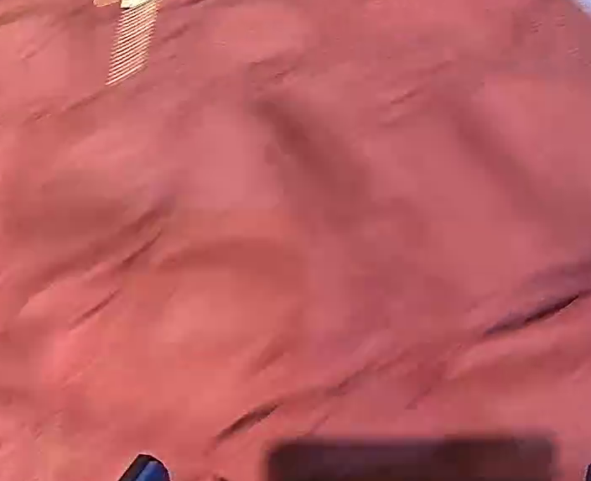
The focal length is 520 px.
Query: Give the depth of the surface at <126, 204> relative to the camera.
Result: 18.0 centimetres
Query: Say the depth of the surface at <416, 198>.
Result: 16.8 centimetres
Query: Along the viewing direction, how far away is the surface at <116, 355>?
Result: 16.7 centimetres
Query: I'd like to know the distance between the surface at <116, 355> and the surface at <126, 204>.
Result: 5.3 centimetres
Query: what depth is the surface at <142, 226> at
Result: 17.7 centimetres
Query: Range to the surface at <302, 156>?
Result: 17.9 centimetres
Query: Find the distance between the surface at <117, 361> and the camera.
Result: 16.7 centimetres
